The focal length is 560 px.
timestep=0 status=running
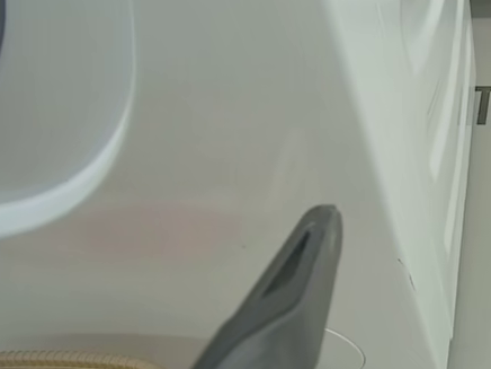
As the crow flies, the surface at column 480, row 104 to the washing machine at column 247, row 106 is 50.5 centimeters.
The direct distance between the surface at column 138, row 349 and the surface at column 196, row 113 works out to 27.0 centimeters.
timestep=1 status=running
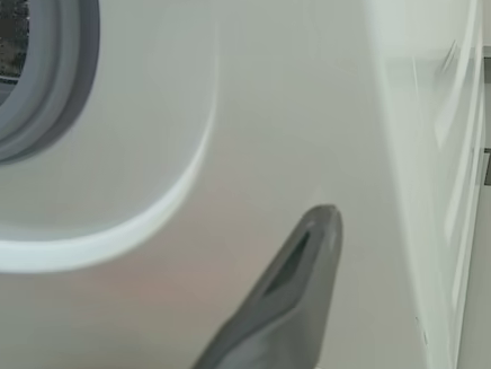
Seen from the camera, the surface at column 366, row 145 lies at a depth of 24.6 centimeters.
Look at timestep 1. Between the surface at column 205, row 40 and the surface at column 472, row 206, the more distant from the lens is the surface at column 472, row 206.
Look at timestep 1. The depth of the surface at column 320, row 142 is 25.4 centimeters.
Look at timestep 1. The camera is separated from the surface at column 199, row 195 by 30.9 centimeters.
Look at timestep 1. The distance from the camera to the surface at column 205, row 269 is 35.4 centimeters.
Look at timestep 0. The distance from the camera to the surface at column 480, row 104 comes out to 65.3 centimeters.
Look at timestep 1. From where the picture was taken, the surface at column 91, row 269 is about 39.1 centimeters away.
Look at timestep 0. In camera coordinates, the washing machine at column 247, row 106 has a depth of 24.3 centimeters.
